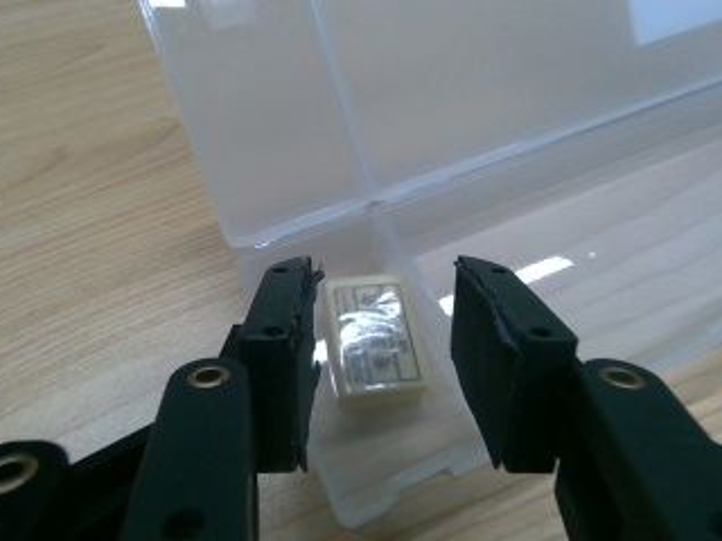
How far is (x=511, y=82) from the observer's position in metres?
0.151

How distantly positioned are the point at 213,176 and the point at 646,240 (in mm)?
135

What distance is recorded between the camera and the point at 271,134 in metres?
0.128

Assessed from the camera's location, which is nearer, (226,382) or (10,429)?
(226,382)

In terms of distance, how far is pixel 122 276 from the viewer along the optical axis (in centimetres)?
14.7

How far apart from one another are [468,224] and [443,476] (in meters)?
0.079

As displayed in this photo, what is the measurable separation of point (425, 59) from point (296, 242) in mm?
64

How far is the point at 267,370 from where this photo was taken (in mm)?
77

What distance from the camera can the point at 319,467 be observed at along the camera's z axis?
120 millimetres

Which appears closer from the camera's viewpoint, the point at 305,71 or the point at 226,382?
the point at 226,382

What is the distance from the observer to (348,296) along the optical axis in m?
0.126

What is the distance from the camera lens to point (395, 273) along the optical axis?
14.9 centimetres

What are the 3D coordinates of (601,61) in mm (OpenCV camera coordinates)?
(77, -67, 160)

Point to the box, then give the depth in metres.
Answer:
(490, 136), 0.152 metres

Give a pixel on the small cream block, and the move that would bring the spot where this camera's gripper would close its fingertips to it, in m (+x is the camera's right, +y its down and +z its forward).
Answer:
(375, 341), offset (0.000, 0.010, 0.009)

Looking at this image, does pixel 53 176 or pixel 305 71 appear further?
pixel 53 176

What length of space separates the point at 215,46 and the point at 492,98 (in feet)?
0.268

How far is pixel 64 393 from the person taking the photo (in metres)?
0.127

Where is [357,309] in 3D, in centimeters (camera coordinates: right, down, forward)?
(-0.1, 1.0, 12.0)
